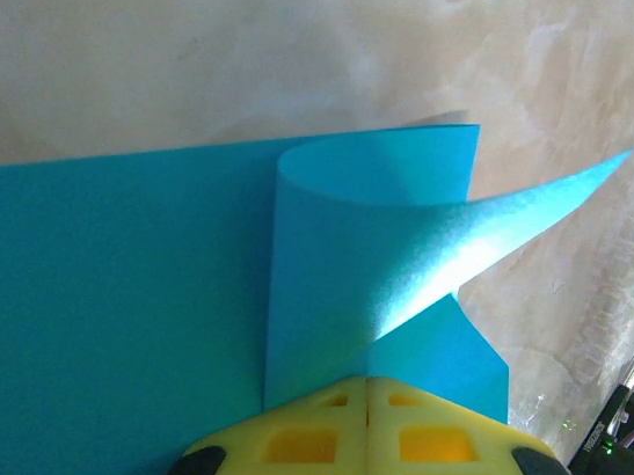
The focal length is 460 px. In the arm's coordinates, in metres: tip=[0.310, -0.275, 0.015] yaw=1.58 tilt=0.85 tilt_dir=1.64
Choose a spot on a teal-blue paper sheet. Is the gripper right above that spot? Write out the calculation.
Teal-blue paper sheet: pixel (151, 264)
Going straight down, the gripper lands at: (359, 394)
Error right in the picture ≈ -0.036 m
Error up in the picture ≈ 0.044 m
Picture right, in the arm's axes = (cos(yaw), sin(yaw)) = (cos(1.58), sin(1.58)) = (-0.009, 1.000)
Picture up, in the arm's axes = (-sin(yaw), cos(yaw)) = (-1.000, -0.009)
Move = error right * picture right + error up * picture up = -0.036 * (-0.009, 1.000) + 0.044 * (-1.000, -0.009) = (-0.044, -0.036) m
Target = tip + move = (0.310, -0.275) + (-0.044, -0.036) = (0.266, -0.311) m
Length of the move = sqrt((-0.044)^2 + (-0.036)^2) = 0.057 m
Lined up (within 0.02 m)? 0.057 >= 0.02, so no
